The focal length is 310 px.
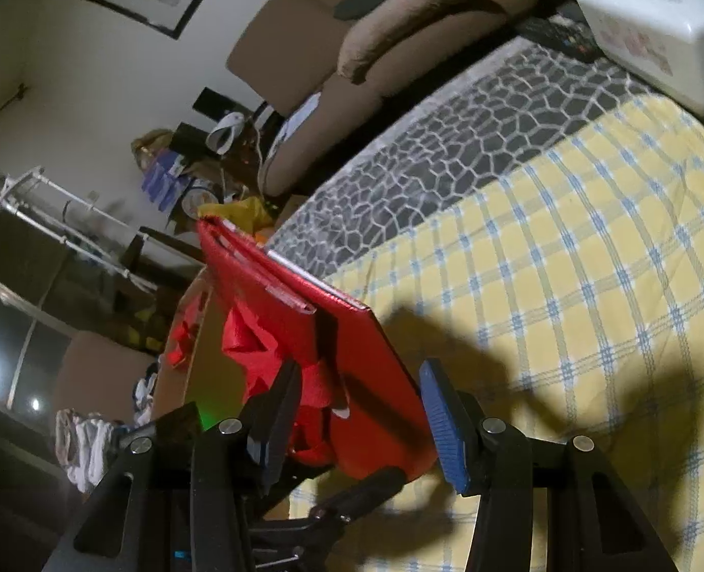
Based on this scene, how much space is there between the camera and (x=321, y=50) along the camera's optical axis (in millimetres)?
1131

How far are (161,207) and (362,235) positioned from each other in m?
1.81

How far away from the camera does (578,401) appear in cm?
14.7

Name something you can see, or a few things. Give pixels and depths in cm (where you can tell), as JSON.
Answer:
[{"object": "white tissue box", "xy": [667, 30]}, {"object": "cloth", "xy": [595, 304], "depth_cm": 16.1}, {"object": "grey patterned mat", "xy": [468, 131], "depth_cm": 33.4}, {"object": "bag", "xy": [326, 325], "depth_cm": 12.2}]

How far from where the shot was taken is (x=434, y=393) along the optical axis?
98 mm

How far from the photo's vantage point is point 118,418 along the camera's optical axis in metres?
0.97

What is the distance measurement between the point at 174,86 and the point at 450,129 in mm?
1876

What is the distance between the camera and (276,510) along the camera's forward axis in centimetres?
28.2

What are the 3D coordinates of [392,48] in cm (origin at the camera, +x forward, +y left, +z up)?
(71.5, -11.4, 69.1)

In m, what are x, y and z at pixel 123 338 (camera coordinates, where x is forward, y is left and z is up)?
(1.303, 1.194, -0.275)

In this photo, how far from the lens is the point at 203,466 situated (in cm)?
6.0

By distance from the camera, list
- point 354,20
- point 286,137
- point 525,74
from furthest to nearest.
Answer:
point 286,137, point 354,20, point 525,74

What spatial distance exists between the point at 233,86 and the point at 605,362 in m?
1.97

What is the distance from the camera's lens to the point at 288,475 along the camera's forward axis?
197 mm

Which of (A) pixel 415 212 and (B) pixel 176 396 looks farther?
(B) pixel 176 396

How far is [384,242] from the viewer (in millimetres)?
374

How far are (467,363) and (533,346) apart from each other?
0.05m

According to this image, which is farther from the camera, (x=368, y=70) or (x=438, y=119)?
(x=368, y=70)
